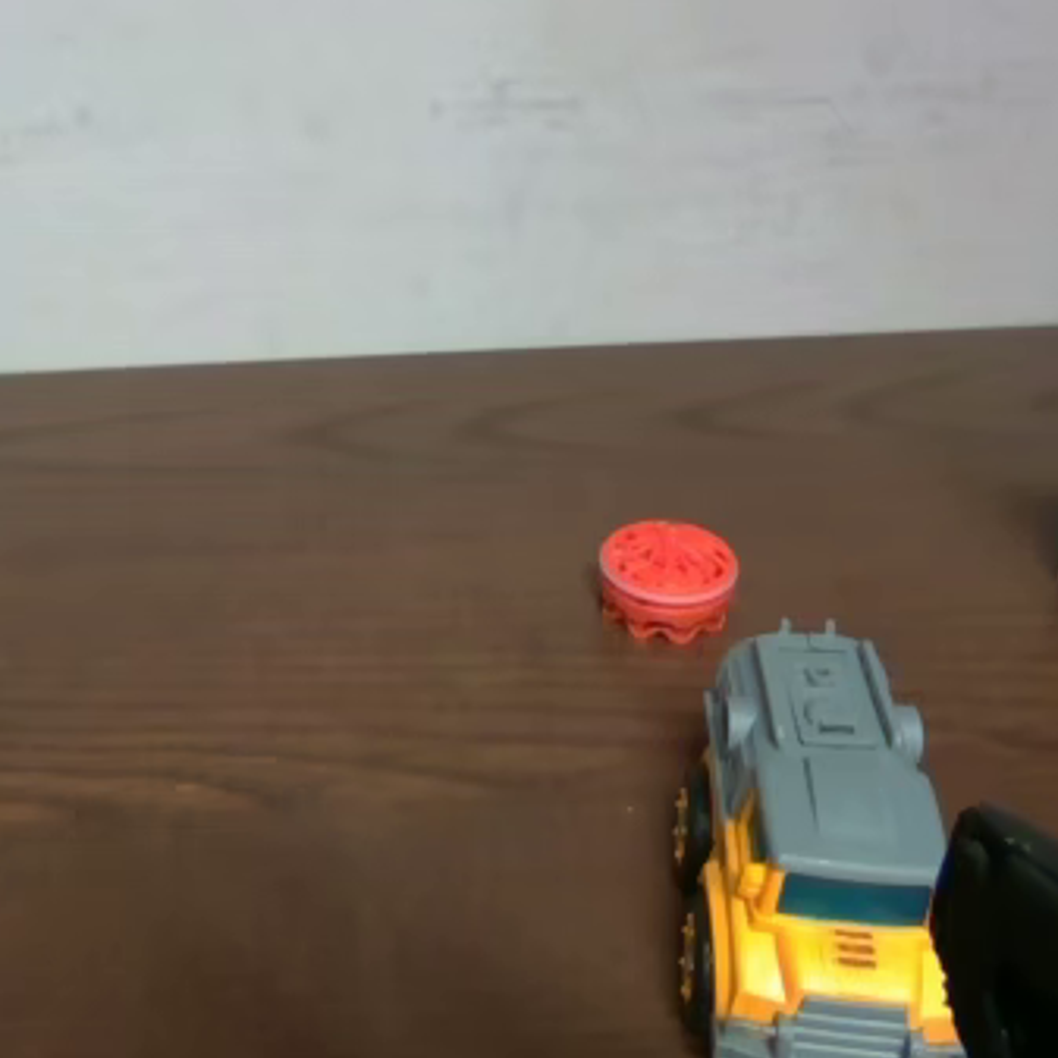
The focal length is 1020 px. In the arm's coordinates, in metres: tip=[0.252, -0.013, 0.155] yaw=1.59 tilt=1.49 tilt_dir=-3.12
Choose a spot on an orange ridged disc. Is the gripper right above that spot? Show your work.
Orange ridged disc: at (670, 579)
Where the gripper would land: below the picture
Offset right in the picture: about 0.085 m
Offset up in the picture: about 0.249 m
Picture right, in the arm's axes = (cos(yaw), sin(yaw)) = (cos(1.59), sin(1.59)) = (-0.019, 1.000)
Picture up, in the arm's axes = (-sin(yaw), cos(yaw)) = (-1.000, -0.019)
Move = offset right * picture right + offset up * picture up = 0.085 * (-0.019, 1.000) + 0.249 * (-1.000, -0.019) = (-0.251, 0.080) m
Target = tip + move = (0.252, -0.013) + (-0.251, 0.080) = (0.001, 0.067) m
Distance to move = sqrt((-0.251)^2 + 0.080^2) = 0.263 m
Lined up (within 0.02 m)? 0.263 >= 0.02, so no
